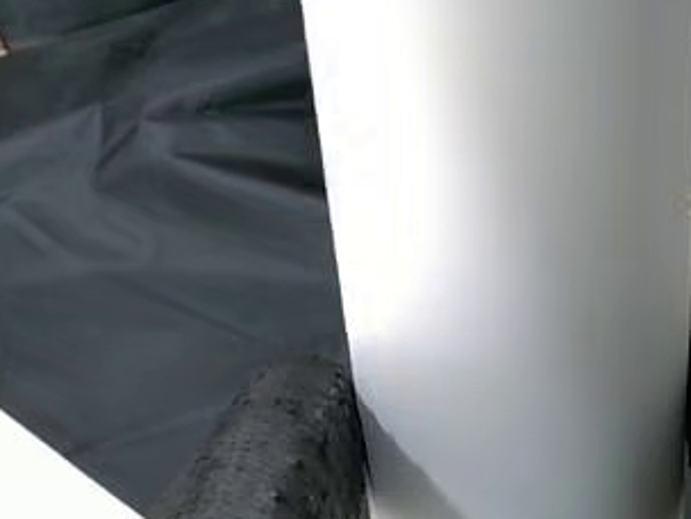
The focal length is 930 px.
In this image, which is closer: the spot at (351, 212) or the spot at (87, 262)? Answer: spot at (351, 212)
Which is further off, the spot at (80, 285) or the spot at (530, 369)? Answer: spot at (80, 285)
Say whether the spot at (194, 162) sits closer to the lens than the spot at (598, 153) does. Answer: Nope
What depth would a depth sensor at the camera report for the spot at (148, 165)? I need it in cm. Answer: 45.6
